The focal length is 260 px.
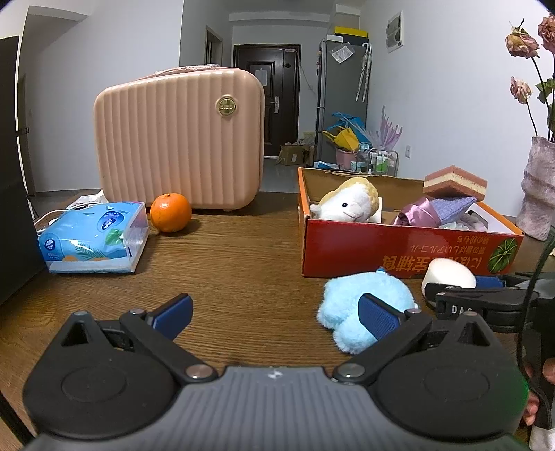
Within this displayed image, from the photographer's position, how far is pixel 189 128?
1.166 feet

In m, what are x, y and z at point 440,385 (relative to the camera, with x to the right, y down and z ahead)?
(0.040, 0.037, 0.046)

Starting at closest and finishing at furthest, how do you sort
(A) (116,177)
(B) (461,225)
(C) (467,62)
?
(B) (461,225) → (A) (116,177) → (C) (467,62)

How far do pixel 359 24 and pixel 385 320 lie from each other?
3799 mm

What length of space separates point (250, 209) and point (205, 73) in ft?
0.787

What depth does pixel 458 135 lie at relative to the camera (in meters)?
1.013

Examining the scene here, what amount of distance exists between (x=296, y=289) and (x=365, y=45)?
3.078 meters

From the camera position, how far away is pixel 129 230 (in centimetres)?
26.9

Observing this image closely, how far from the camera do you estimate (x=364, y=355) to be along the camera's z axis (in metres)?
0.067

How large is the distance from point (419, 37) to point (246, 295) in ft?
6.386

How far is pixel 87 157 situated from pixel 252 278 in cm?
328.5

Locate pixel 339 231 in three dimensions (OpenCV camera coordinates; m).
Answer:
(0.061, -0.001, 0.250)

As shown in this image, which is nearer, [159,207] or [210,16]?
[159,207]

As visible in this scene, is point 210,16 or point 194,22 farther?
point 210,16

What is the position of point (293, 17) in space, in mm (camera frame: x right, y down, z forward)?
(289, -3527, 3167)

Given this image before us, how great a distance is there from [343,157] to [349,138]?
8.84 inches

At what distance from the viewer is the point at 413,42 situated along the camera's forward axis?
4.215ft

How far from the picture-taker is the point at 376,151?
5.929 feet

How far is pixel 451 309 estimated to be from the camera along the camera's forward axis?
16.3 centimetres

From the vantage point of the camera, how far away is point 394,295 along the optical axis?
7.70 inches

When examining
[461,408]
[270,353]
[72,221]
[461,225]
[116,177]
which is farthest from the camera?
[116,177]

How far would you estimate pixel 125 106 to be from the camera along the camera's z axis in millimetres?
333

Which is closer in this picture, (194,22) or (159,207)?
(159,207)
